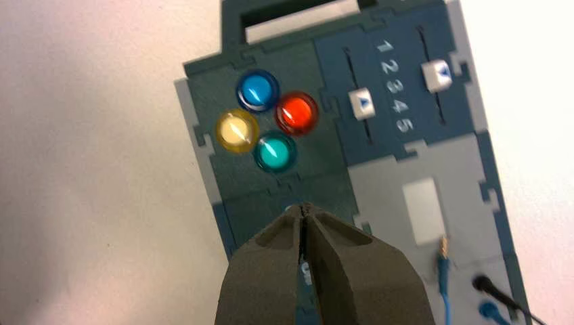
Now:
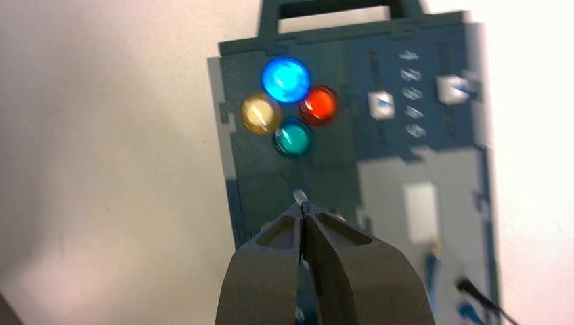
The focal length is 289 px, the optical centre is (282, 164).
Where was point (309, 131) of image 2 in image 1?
[291, 142]
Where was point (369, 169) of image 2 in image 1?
[360, 173]
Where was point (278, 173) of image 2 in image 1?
[265, 191]
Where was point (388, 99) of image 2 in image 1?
[368, 96]
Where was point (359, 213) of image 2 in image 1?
[356, 220]
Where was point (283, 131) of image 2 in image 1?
[262, 146]
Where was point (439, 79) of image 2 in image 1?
[424, 66]
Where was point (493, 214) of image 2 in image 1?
[503, 203]
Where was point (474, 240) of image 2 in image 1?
[486, 234]
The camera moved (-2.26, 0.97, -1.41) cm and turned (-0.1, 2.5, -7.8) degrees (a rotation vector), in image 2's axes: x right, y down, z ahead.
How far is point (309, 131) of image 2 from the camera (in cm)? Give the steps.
In image 1: (291, 142)
Lens distortion: small
With the camera's turn undone = (291, 142) rotated by (0.1, -2.5, 7.8) degrees = (281, 142)
Shift in x = 281 − 309 = -28 px
Pixels from centre = 281 − 282 = -1 px
Depth = (focal length × move right − pixels from centre × move ahead) ÷ shift = (289 × (-2.26) − (-1) × (-1.41)) ÷ (-28) = (-653.14 − 1.41) ÷ (-28) = -654.55 ÷ (-28) = 23.4 cm
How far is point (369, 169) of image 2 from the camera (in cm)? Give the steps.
In image 1: (360, 173)
Lens distortion: small
With the camera's turn undone = (360, 173) rotated by (0.1, -2.5, 7.8) degrees = (345, 182)
Shift in x = 345 − 369 = -24 px
Pixels from centre = 345 − 282 = 63 px
Depth = (focal length × move right − pixels from centre × move ahead) ÷ shift = (289 × (-2.26) − 63 × (-1.41)) ÷ (-24) = (-653.14 − (-88.83)) ÷ (-24) = -564.31 ÷ (-24) = 23.5 cm
